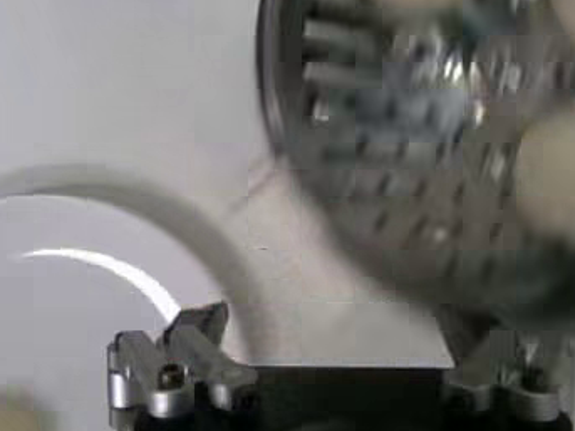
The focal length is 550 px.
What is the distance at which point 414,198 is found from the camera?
1.106ft

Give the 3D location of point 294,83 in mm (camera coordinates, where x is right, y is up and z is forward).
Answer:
(4, 76, 311)

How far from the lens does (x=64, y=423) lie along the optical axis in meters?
0.487

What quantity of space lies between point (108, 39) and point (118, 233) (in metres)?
0.157

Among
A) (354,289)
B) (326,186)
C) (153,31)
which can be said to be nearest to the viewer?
(326,186)

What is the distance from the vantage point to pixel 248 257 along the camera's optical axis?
479 mm

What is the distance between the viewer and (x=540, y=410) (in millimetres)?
147

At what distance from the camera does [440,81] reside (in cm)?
32.6

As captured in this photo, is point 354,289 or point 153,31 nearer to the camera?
point 153,31

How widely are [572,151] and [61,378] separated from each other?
1.418 ft

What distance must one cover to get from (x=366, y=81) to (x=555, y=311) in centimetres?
17.0

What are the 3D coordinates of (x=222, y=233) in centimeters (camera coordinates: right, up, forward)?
(-5.5, -1.5, 47.3)

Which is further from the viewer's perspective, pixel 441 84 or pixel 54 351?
pixel 54 351

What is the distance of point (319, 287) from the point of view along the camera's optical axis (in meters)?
0.490

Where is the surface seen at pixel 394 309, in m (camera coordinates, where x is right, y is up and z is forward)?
(0.098, -0.085, 0.501)

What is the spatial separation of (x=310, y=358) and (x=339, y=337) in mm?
31

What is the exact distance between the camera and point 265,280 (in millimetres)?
484

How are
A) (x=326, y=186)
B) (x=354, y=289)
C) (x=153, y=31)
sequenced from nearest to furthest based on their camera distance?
1. (x=326, y=186)
2. (x=153, y=31)
3. (x=354, y=289)

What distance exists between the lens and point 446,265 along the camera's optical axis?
0.341 m

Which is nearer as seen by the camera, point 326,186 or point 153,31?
point 326,186

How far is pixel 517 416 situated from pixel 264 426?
0.068m

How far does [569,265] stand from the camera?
31.6 cm

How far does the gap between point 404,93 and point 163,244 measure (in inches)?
9.35
